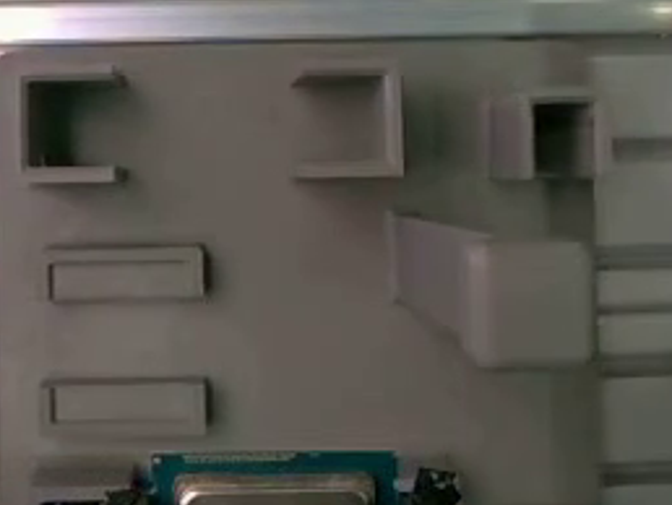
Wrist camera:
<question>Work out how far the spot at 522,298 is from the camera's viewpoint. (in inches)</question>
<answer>The camera is 9.6 inches from the spot at 522,298.</answer>
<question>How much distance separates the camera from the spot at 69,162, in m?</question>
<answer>Close to 0.363 meters.</answer>
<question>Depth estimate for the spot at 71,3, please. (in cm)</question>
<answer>Around 36.5 centimeters.</answer>
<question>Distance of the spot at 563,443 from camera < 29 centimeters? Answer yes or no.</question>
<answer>no</answer>
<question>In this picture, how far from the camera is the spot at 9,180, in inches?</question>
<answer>Approximately 14.2 inches.</answer>
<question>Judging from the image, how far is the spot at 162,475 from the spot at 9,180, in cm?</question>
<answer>23.1 centimeters or so.</answer>
